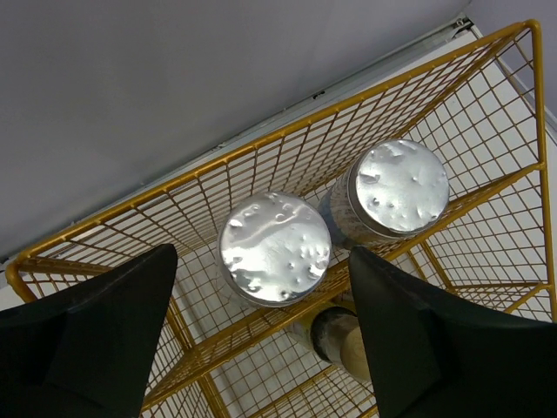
Depth to the slim dark-capped bottle located at (335,334), please. Give it in m. Round it. Number only.
=> 0.19
What's the distance from my viewpoint to the spot at pixel (455,256)? Give it in m. Round it. Number only.
=> 0.39
For this image, determine the depth of the spot at pixel (176,37). Give it in m. Round it. Number only.
=> 0.22
What's the camera depth reading for the spot at pixel (243,360)? Give it in m. Round it. Number only.
=> 0.34
Report the depth value at the spot at pixel (445,300). Give it in m. Round it. Number only.
=> 0.09
Estimate depth: the spot at pixel (104,205). Give it in m. Round it. Number only.
=> 0.40
